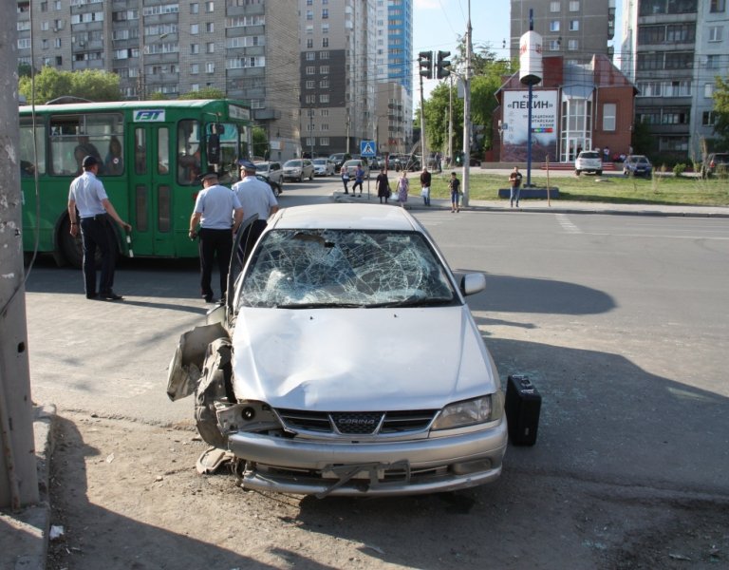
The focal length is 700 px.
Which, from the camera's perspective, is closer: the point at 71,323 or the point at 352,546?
the point at 352,546

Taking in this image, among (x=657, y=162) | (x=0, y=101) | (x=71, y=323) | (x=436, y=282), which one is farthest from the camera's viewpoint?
(x=657, y=162)

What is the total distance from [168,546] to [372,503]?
116 cm

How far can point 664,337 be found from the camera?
7902mm

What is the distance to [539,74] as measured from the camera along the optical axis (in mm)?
43531

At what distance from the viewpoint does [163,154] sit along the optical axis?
12.0 meters

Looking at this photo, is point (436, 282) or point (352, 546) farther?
point (436, 282)

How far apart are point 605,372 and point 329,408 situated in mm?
3792

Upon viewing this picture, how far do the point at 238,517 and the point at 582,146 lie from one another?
206 ft

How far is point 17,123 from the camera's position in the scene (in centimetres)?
368

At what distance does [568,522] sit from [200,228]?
6.82 meters

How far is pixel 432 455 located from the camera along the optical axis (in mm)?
3674

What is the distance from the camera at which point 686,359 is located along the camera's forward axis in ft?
23.1

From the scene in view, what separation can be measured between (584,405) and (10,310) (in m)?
4.27

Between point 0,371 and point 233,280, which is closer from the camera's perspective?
point 0,371

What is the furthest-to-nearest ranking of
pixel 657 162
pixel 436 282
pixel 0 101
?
pixel 657 162
pixel 436 282
pixel 0 101

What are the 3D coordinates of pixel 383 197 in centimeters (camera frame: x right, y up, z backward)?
(82, 391, -3138)

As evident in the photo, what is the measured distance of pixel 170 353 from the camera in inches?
280

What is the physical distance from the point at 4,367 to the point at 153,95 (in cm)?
8162

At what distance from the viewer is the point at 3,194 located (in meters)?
3.60

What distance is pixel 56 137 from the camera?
12.5 m

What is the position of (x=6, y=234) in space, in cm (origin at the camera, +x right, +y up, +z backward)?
(-185, 26, -363)

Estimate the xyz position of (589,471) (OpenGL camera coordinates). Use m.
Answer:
(1.47, -1.22, -4.60)
